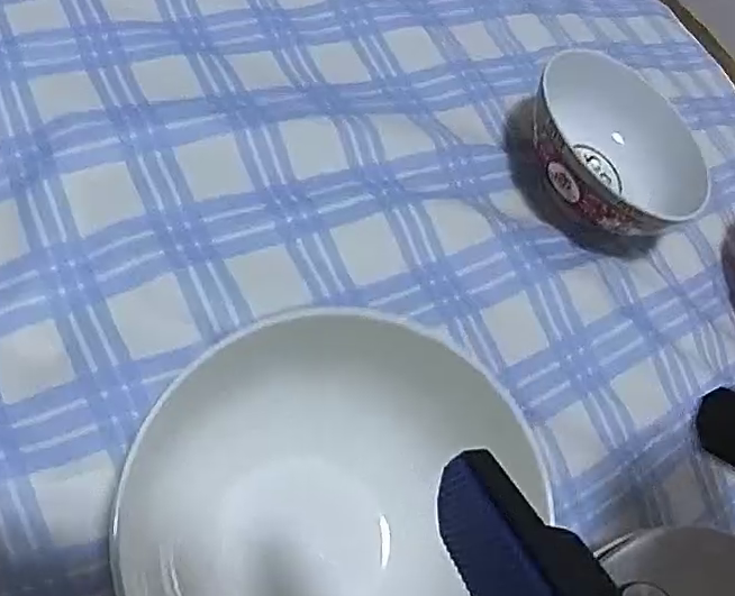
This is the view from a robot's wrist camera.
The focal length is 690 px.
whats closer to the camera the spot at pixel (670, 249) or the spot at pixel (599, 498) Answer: the spot at pixel (599, 498)
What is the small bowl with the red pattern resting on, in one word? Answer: Tablecloth
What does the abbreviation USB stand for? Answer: Universal Serial Bus
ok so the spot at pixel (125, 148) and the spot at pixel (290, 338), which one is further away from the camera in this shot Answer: The farther one is the spot at pixel (125, 148).
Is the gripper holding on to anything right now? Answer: It doesn't seem to be gripping anything, though one dark finger reaches over the large white bowl.
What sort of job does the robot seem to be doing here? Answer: Handling dishes on a table
